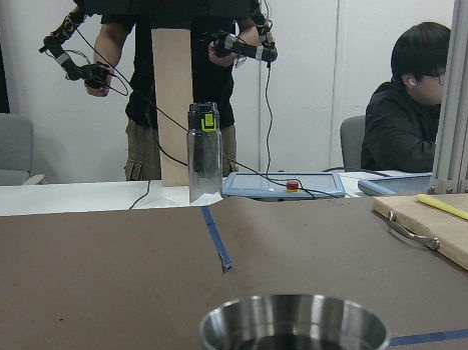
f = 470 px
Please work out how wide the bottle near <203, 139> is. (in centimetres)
6.7cm
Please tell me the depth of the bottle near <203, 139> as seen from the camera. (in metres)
0.896m
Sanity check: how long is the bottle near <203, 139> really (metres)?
0.173m
